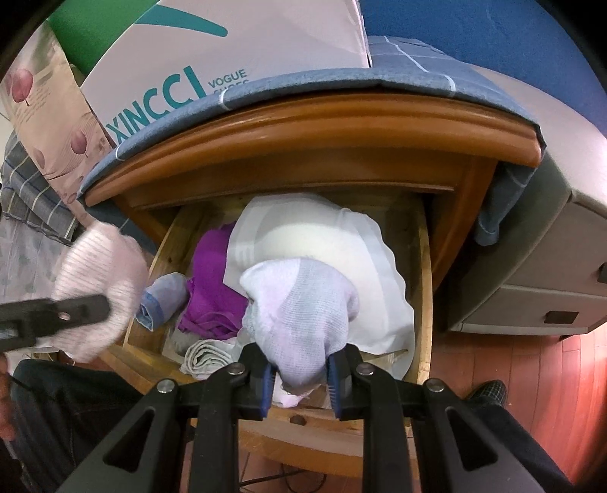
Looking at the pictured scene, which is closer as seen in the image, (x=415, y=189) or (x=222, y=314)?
(x=415, y=189)

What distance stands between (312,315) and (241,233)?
17.6 centimetres

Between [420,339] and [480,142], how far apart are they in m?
0.180

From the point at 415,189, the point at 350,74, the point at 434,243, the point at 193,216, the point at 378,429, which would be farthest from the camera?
the point at 193,216

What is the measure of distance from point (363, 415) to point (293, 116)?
6.19 inches

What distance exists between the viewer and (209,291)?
287mm

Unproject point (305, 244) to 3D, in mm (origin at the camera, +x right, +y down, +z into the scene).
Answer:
(4, -16, 207)

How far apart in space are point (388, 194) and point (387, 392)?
0.315 m

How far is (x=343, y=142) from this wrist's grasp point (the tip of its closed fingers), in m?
0.113

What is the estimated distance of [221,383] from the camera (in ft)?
0.234

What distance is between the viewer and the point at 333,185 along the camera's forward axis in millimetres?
213

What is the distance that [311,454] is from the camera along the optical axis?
0.120 m

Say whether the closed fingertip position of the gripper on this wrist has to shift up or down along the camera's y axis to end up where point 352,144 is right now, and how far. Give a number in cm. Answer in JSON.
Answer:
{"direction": "up", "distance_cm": 10.9}

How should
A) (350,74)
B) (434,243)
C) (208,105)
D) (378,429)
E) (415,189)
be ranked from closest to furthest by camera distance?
(378,429) < (350,74) < (208,105) < (415,189) < (434,243)

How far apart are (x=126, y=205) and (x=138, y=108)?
0.546 feet

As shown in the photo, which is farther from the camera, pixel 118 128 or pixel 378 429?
pixel 118 128

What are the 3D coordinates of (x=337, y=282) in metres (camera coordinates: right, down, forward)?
(0.018, 0.010, 0.116)

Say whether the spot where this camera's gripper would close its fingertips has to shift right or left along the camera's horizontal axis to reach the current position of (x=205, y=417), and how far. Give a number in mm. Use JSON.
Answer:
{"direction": "left", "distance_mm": 29}

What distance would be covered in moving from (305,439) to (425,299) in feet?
0.567

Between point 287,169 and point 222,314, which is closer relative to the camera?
point 287,169

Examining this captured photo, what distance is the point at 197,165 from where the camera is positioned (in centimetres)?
16.4

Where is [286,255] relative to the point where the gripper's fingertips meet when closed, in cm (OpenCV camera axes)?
(-1.5, -4.2, 8.4)

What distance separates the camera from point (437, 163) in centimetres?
15.9

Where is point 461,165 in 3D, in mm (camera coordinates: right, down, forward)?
(134, -81, 153)

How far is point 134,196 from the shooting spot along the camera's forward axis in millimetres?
266

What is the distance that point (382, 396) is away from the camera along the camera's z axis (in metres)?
0.064

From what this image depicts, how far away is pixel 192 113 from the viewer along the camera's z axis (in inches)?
5.32
